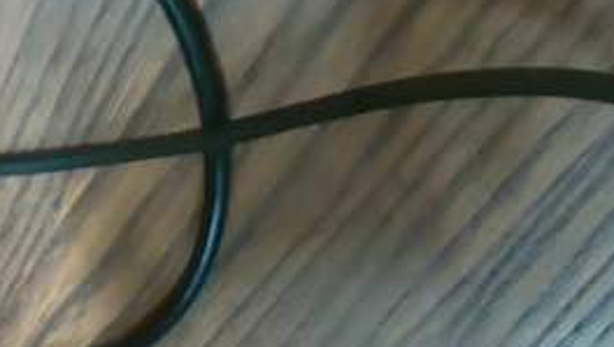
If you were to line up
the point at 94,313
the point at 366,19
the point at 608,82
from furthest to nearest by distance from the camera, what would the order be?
1. the point at 94,313
2. the point at 366,19
3. the point at 608,82

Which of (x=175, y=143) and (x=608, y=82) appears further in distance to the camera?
(x=175, y=143)

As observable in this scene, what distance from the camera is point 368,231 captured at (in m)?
0.142

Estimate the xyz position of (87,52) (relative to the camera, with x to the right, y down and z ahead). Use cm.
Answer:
(-3.9, -2.1, 13.8)

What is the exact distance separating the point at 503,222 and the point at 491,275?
11 millimetres

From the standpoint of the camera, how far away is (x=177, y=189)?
0.144m

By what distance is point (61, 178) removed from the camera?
0.480 ft

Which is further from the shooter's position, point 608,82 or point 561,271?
point 561,271

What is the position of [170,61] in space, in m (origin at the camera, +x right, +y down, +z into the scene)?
(-0.024, -0.020, 0.137)

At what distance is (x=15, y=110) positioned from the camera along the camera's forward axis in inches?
5.65

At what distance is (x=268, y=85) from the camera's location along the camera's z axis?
13.6 cm

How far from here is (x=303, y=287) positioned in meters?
0.147

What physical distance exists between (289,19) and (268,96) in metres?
0.014

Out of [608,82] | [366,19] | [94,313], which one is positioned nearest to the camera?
[608,82]

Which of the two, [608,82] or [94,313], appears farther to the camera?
[94,313]

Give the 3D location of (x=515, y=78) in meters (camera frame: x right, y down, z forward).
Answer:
(0.031, -0.014, 0.114)

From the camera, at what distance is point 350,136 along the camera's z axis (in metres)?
0.137

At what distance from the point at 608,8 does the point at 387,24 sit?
3.6 centimetres

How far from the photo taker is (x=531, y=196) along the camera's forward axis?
136mm

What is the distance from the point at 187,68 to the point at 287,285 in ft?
0.148

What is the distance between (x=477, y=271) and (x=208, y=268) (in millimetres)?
51

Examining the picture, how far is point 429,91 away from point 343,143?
2.1cm

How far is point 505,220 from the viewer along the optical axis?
13.8 centimetres
